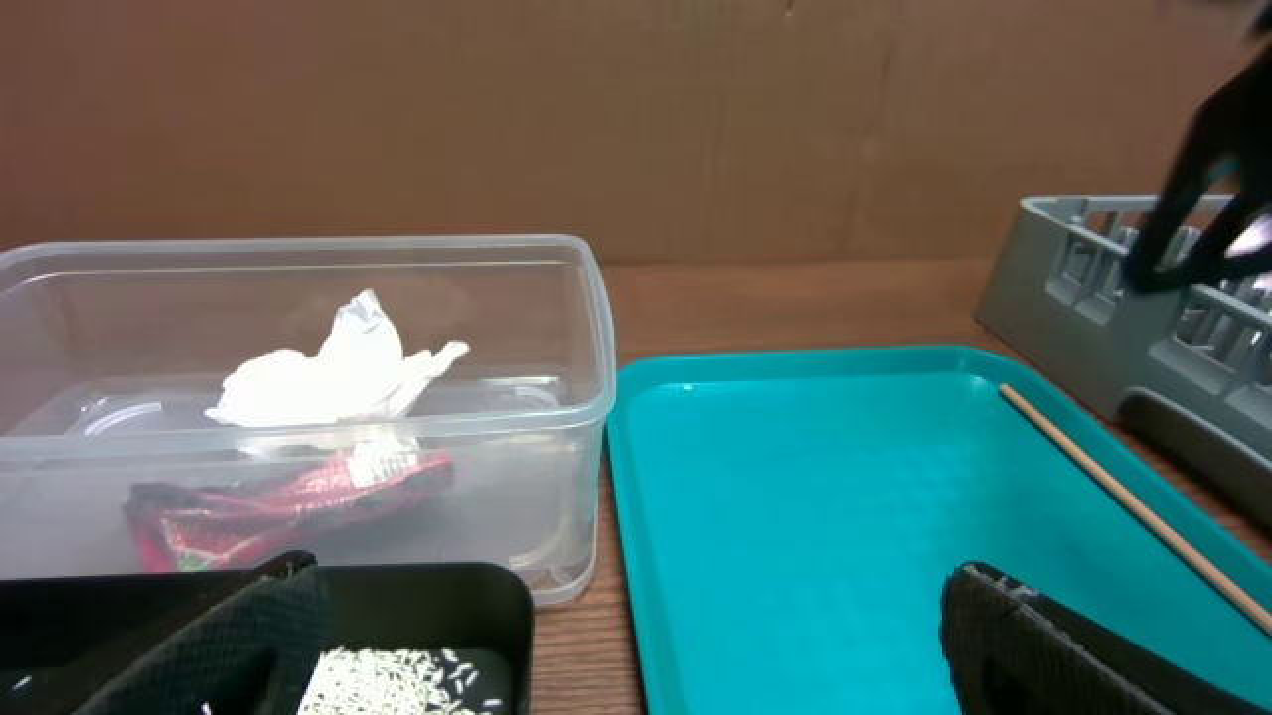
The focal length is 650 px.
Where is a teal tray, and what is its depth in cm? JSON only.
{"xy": [831, 473], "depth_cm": 37.3}
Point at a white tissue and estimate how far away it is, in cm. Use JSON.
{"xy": [360, 384], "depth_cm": 34.4}
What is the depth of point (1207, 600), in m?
0.305
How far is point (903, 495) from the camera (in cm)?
35.9
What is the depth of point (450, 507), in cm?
25.2
